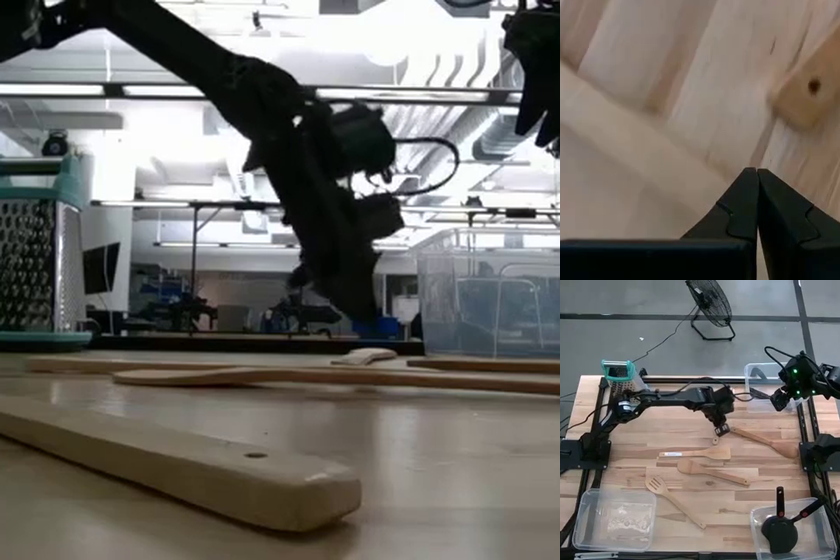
**depth from camera for the pale wooden handle near [590, 109]
Report lengths in centimeters. Digits only.**
12.2

**In this image, is the surface at [838, 30] over 30 cm away from the camera? (Y/N)**
N

**How much distance separates the camera from the surface at [626, 48] in centimeters? Digits only.**
12.7

